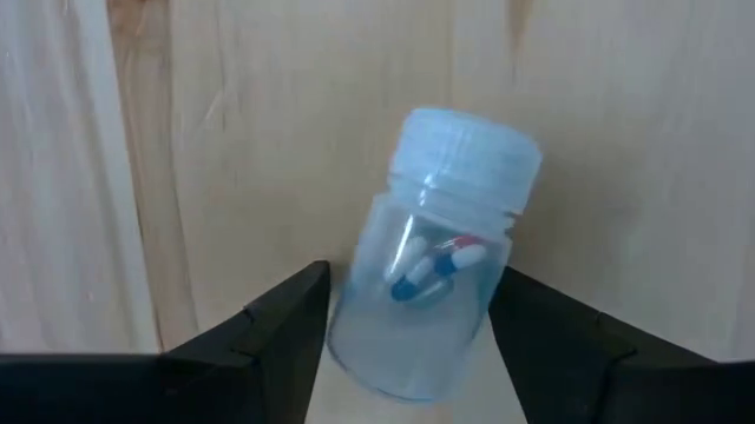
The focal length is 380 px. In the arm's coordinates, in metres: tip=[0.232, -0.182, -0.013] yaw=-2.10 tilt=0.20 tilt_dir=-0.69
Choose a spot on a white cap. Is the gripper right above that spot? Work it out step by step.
White cap: at (463, 154)
Going straight down, the gripper lands at: (415, 281)
Error right in the image: about 0.008 m
Error up in the image: about 0.036 m
Image right, in the arm's axes = (cos(yaw), sin(yaw)) = (cos(-2.10), sin(-2.10)) = (-0.505, -0.863)
Image up, in the arm's axes = (-sin(yaw), cos(yaw)) = (0.863, -0.505)
Move = error right * image right + error up * image up = 0.008 * (-0.505, -0.863) + 0.036 * (0.863, -0.505) = (0.027, -0.025) m
Target = tip + move = (0.232, -0.182) + (0.027, -0.025) = (0.259, -0.207) m
Distance to move = sqrt(0.027^2 + (-0.025)^2) = 0.037 m
Lined up (within 0.02 m)? 0.037 >= 0.02, so no
